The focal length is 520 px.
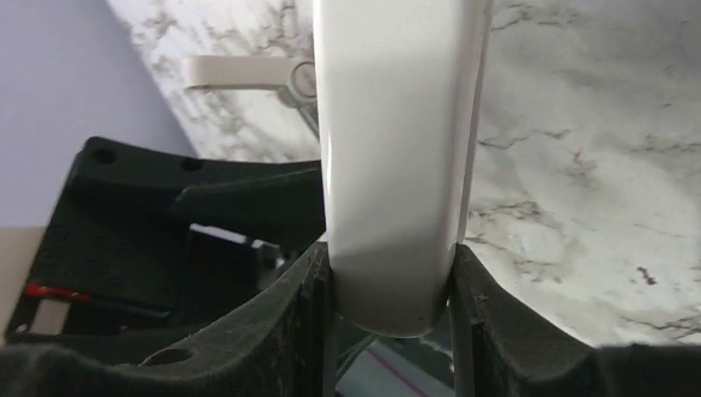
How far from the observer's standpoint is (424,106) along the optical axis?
0.092 meters

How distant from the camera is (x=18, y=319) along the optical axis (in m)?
0.189

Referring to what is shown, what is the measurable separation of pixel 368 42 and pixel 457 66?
15mm

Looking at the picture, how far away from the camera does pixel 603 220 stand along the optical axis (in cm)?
20.5

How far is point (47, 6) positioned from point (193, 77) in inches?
17.76

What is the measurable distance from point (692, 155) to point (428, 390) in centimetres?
40.5

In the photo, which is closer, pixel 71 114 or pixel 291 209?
pixel 291 209

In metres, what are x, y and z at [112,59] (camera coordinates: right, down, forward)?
(-0.287, -0.169, 0.663)

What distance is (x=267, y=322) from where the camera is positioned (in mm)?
89

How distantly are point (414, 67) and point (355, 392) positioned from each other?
0.613m

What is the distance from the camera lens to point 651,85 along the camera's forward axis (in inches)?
6.11

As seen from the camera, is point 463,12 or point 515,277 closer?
point 463,12

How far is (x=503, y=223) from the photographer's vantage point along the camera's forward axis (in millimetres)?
262

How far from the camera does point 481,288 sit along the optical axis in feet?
0.336

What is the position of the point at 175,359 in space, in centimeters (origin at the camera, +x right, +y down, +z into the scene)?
(-2.3, 2.1, 7.1)

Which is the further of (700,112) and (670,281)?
(670,281)

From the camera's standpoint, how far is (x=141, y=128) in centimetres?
69.6
